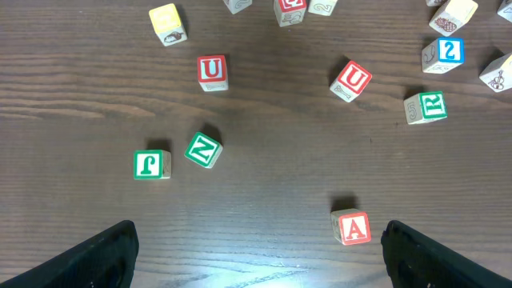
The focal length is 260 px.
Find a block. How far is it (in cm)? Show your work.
Position in the image: (168, 25)
Opposite edges: (154, 30), (180, 20)
Size in pixels = √((180 − 154)² + (30 − 20)²) = 28 px
Actual size ≈ 3.0 cm
Depth = focal length × actual size ÷ size in pixels = 260 × 3.0 ÷ 28 = 27.9 cm
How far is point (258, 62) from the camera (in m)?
0.318
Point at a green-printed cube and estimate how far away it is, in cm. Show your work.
Position in the image: (203, 151)
Opposite edges: (190, 143), (217, 158)
Size in pixels = √((217 − 190)² + (158 − 143)²) = 31 px
Actual size ≈ 3.3 cm
Depth = focal length × actual size ÷ size in pixels = 260 × 3.3 ÷ 31 = 27.7 cm
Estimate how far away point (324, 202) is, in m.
0.299
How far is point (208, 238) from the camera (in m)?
0.292
